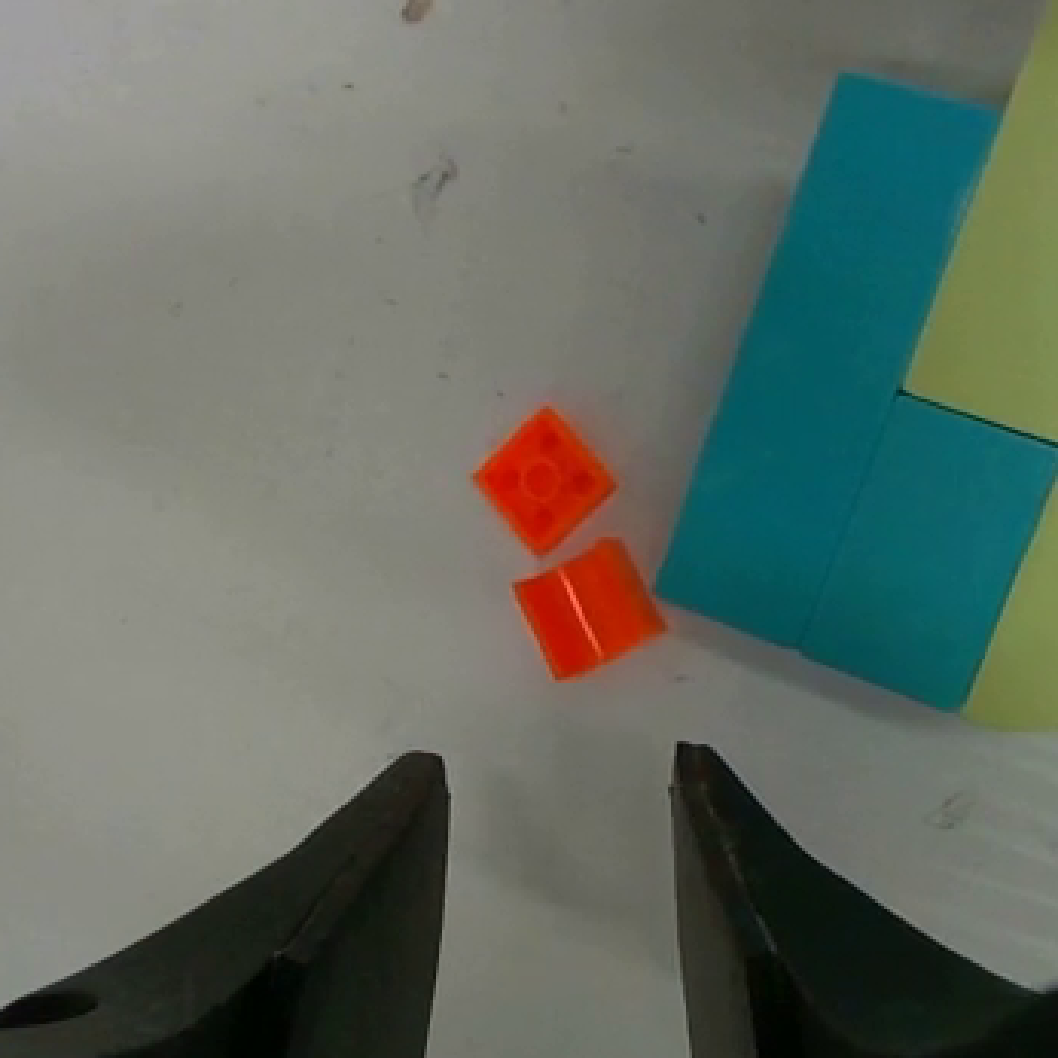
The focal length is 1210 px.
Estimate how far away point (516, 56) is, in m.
0.179
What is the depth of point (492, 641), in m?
0.186
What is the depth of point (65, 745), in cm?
21.3
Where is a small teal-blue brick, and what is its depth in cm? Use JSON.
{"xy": [955, 486], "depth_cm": 13.3}
